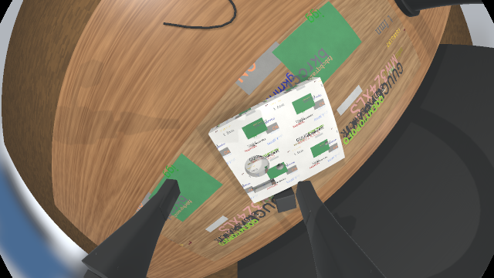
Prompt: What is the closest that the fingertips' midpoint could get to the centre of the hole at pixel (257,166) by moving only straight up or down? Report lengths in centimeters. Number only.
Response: 5

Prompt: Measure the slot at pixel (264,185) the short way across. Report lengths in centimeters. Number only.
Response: 1

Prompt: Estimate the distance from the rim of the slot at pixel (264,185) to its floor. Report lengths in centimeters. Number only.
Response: 1

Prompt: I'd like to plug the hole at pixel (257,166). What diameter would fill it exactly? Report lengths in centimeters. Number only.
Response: 3

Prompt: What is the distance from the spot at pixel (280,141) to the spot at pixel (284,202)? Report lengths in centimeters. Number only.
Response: 10

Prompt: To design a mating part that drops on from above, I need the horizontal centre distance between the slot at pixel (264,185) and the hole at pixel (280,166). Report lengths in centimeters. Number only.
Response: 4

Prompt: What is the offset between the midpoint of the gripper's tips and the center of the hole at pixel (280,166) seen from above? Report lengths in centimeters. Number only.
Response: 7

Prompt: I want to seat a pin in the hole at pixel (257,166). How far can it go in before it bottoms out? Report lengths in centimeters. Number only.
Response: 1

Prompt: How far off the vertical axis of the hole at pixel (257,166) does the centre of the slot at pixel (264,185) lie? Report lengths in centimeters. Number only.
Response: 3

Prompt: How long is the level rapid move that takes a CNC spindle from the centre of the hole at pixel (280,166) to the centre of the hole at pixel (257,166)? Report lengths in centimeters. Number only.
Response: 3

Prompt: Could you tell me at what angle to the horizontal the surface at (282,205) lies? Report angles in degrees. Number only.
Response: 1

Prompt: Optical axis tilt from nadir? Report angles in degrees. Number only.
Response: 20

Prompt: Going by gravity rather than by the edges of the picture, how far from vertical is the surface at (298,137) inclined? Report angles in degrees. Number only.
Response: 90

